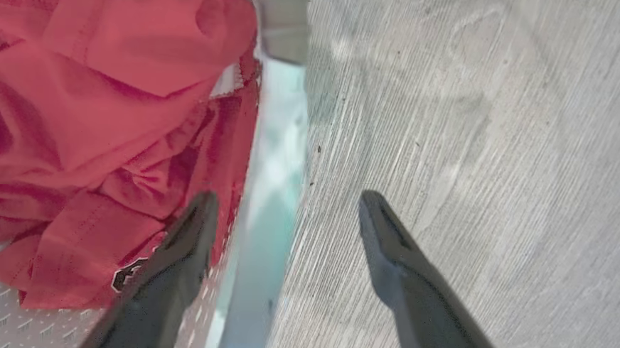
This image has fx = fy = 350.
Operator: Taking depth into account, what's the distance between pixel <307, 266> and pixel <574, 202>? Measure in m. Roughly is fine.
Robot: 0.20 meters
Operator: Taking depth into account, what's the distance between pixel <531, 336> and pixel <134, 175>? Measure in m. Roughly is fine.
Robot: 0.33 meters
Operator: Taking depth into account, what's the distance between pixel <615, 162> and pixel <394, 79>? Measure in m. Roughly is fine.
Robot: 0.17 meters
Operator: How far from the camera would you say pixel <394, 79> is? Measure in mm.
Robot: 230 millimeters
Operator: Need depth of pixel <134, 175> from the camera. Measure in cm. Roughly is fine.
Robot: 20 centimeters
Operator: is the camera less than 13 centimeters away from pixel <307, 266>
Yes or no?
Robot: No
